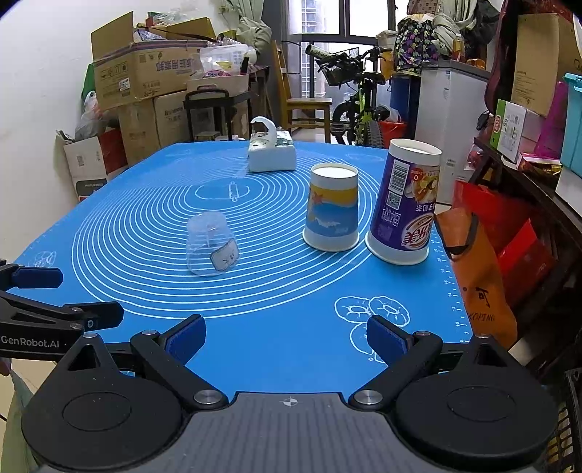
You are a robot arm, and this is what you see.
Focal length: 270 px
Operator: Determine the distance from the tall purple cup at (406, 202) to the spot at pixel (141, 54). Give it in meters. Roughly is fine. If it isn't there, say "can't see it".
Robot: Roughly 0.97 m
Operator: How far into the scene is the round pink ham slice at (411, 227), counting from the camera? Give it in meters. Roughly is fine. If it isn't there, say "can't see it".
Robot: can't see it
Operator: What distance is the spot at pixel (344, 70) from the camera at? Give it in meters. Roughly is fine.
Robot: Roughly 1.26 m
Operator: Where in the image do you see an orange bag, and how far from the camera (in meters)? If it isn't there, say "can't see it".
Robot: (477, 269), 0.58 m
